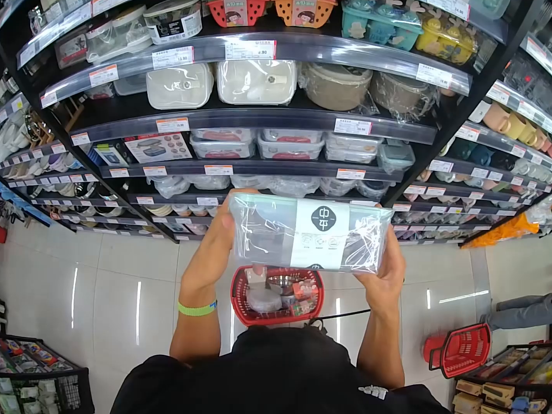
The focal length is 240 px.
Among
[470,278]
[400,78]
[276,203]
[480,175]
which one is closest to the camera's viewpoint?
[276,203]

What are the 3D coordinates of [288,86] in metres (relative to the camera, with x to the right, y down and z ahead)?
(0.024, -0.277, 0.500)

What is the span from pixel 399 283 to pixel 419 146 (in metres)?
0.57

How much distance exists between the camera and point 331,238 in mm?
219

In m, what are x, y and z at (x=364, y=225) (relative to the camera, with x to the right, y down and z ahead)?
(0.085, 0.018, 0.219)

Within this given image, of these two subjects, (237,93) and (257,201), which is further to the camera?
(237,93)

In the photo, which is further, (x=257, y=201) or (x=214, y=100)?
(x=214, y=100)

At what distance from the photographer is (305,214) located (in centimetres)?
21.5

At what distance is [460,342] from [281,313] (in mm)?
1458

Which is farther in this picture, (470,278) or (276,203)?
(470,278)

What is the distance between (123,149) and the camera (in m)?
0.70

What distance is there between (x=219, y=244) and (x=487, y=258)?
7.630 feet

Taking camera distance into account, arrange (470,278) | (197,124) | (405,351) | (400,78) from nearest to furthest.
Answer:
1. (400,78)
2. (197,124)
3. (405,351)
4. (470,278)

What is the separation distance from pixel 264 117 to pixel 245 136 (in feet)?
0.38

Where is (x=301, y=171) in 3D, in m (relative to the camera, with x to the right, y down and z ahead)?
(0.087, -0.124, 0.820)

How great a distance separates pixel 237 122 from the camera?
0.58 metres

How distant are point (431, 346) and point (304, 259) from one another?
5.399 feet

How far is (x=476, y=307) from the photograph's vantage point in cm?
134.8

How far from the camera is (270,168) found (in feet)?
2.58

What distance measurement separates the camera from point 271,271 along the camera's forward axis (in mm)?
1291

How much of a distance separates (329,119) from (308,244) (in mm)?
420

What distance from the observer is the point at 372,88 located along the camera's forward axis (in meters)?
0.55

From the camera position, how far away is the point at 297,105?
544 mm
